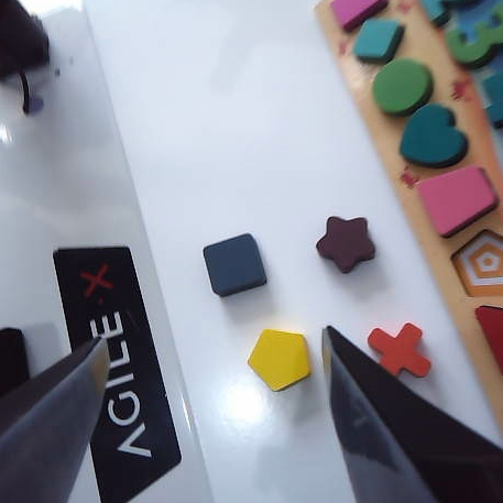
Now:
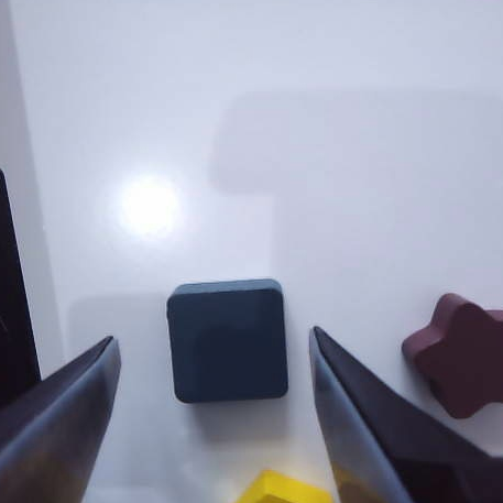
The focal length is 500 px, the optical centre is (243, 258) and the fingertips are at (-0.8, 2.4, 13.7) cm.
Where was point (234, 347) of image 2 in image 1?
[235, 260]
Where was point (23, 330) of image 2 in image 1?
[143, 323]
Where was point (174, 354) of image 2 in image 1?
[209, 272]
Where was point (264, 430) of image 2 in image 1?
[261, 310]
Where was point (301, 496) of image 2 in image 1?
[282, 333]
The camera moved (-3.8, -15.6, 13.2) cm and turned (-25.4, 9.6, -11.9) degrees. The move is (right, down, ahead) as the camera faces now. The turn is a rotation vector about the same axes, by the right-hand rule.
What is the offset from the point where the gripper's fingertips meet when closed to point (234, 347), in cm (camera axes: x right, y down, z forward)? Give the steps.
Same point in image 1: (235, 260)
Lens distortion: small
Without the rotation = (235, 260) rotated by (25.4, -9.6, 11.9) degrees = (169, 10)
Disparity in y = 10 - 347 = -337 px
Pixels from centre = 10 - 258 = -248 px
Depth = (focal length * move down - pixels from centre * move ahead) / disparity = (500 * (-15.6) - (-248) * 13.2) / (-337) = (-7800 - (-3273.6)) / (-337) = -4526.4 / (-337) = 13.4 cm
Right of the camera = (x - centre x) * depth / focal length = (234 - 243) * 13.4 / 500 = -0.2 cm
Down from the camera = (y - centre y) * depth / focal length = (347 - 258) * 13.4 / 500 = 2.4 cm
Offset = (right, down, depth) - fingertips = (-0.2, 2.4, 13.4) - (-0.8, 2.4, 13.7) = (0.6, 0.0, -0.3) cm
Would the fingertips close on that exact spot? yes
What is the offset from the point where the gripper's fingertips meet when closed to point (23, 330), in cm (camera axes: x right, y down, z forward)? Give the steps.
Same point in image 1: (143, 323)
Lens distortion: small
Without the rotation = (143, 323) rotated by (25.4, -9.6, 11.9) degrees = (55, 59)
Disparity in y = 59 - 330 = -271 px
Pixels from centre = 59 - 258 = -199 px
Depth = (focal length * move down - pixels from centre * move ahead) / disparity = (500 * (-15.6) - (-199) * 13.2) / (-271) = (-7800 - (-2626.8)) / (-271) = -5173.2 / (-271) = 19.1 cm
Right of the camera = (x - centre x) * depth / focal length = (23 - 243) * 19.1 / 500 = -8.4 cm
Down from the camera = (y - centre y) * depth / focal length = (330 - 258) * 19.1 / 500 = 2.8 cm
Offset = (right, down, depth) - fingertips = (-8.4, 2.8, 19.1) - (-0.8, 2.4, 13.7) = (-7.6, 0.4, 5.4) cm
Would the fingertips close on that exact spot? no
